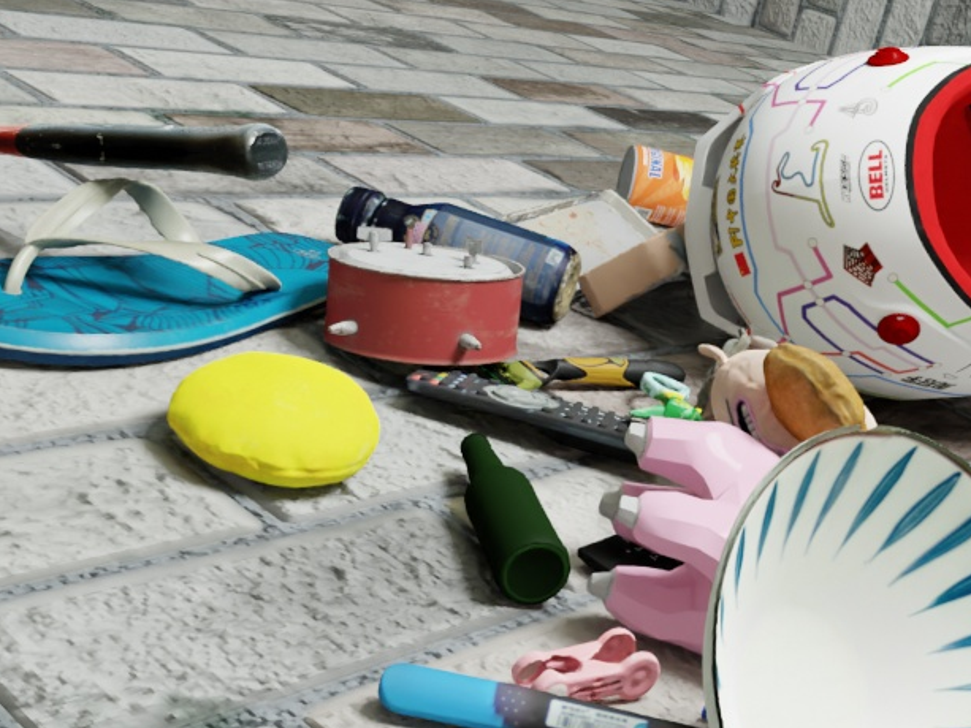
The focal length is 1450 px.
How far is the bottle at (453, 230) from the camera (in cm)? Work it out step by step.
Edge pixels: (341, 200), (574, 293)
Real size across the view ≈ 16.3 cm
Size in the image = √((574 − 341)² + (293 − 200)²) = 251 px
Depth = focal length × real size ÷ size in the image = 1450 × 16.3 ÷ 251 = 94.2 cm
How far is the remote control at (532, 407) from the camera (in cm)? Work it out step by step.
Edge pixels: (409, 373), (624, 438)
Real size across the view ≈ 12.0 cm
Size in the image = √((624 − 409)² + (438 − 373)²) = 225 px
Depth = focal length × real size ÷ size in the image = 1450 × 12.0 ÷ 225 = 77.3 cm
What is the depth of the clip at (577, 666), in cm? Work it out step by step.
Edge pixels: (532, 688), (652, 652)
Real size across the view ≈ 4.8 cm
Size in the image = √((652 − 532)² + (688 − 652)²) = 125 px
Depth = focal length × real size ÷ size in the image = 1450 × 4.8 ÷ 125 = 55.7 cm
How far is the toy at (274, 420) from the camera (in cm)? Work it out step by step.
Edge pixels: (175, 389), (376, 447)
Real size across the view ≈ 9.6 cm
Size in the image = √((376 − 175)² + (447 − 389)²) = 209 px
Depth = focal length × real size ÷ size in the image = 1450 × 9.6 ÷ 209 = 66.6 cm
